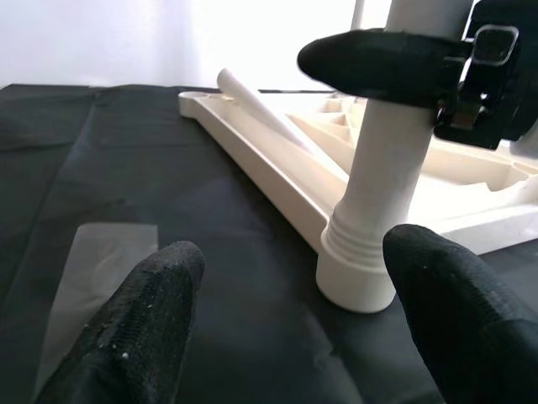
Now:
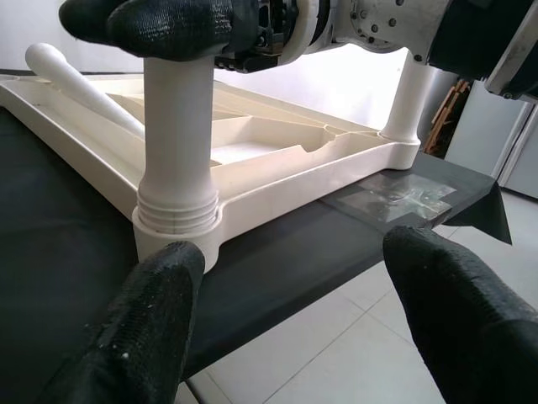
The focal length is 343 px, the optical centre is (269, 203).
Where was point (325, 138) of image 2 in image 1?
[513, 177]
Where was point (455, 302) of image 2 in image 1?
on the gripper
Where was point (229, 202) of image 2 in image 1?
hidden
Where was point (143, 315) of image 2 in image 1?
on the gripper
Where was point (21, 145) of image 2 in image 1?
[211, 155]
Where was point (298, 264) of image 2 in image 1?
hidden
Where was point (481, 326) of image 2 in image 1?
on the gripper
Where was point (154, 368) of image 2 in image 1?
on the gripper
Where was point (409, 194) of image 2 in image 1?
out of view
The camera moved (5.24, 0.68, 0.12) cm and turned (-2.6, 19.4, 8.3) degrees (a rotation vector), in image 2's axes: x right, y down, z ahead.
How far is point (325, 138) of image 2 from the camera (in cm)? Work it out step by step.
Same point in image 1: (513, 177)
Lens distortion: small
With the camera's turn undone = (513, 177) rotated by (2.6, -19.4, -8.3) degrees = (363, 144)
Shift in x = 363 - 325 = 38 px
Pixels from centre = 363 - 269 = 94 px
Depth = (focal length * move right - pixels from centre * move ahead) / shift = (343 * 5.24 - 94 * 0.12) / 38 = (1797.32 - 11.28) / 38 = 1786.04 / 38 = 47.0 cm
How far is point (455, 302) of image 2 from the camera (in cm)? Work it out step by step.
Same point in image 1: it moves with the camera, so can't triangulate
Estimated depth ~ 6.8 cm
